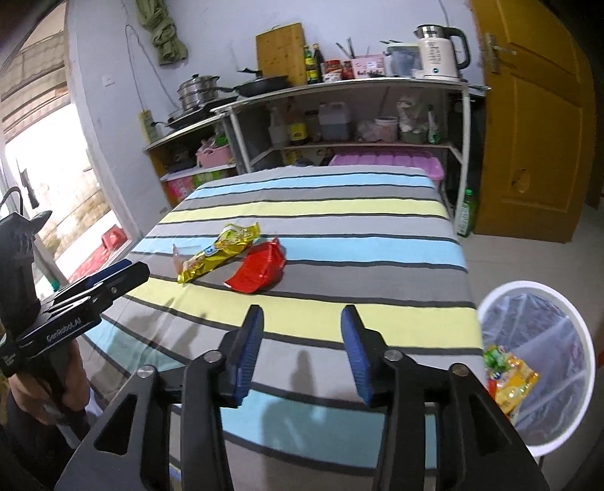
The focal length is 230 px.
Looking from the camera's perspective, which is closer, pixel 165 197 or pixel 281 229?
pixel 281 229

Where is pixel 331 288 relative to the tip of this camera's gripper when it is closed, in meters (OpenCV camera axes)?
(0.031, -0.001, 0.109)

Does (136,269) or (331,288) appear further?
(331,288)

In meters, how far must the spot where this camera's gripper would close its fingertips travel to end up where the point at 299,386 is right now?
0.078

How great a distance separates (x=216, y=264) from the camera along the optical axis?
30.0cm

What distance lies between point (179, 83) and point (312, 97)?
1.095 meters

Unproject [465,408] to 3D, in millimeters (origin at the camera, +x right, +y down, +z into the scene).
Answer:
(52, 48, 46)

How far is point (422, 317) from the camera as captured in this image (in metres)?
0.187

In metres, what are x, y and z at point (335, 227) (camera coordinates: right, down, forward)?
(0.049, -0.037, 0.320)

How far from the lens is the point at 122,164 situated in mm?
1020

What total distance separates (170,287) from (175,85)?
175.6 centimetres

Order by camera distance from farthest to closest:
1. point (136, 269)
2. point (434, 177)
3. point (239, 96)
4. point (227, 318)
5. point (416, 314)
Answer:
point (239, 96) > point (434, 177) > point (227, 318) > point (416, 314) > point (136, 269)

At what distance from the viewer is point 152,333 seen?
23.0 cm

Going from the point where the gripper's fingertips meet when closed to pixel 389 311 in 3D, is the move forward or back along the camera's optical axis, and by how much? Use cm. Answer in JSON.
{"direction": "forward", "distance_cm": 7.2}

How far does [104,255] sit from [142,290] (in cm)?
205.5

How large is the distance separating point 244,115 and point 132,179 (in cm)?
80.4

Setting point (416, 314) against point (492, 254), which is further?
point (492, 254)

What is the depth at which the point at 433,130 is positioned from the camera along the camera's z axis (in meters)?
0.876

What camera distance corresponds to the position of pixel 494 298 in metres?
0.213

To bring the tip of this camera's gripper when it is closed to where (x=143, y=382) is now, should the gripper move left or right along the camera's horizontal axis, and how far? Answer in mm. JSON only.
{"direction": "left", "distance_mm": 56}

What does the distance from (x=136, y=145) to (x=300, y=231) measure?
1.402 metres

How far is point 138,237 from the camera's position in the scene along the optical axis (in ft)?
4.185

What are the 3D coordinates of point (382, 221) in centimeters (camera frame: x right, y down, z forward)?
(11.5, -4.5, 30.8)

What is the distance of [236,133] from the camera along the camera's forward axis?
3.155ft

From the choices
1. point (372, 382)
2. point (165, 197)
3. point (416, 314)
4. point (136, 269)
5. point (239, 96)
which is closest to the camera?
point (372, 382)

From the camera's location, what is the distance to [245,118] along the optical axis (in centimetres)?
101.2

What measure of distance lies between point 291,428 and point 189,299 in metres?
0.198
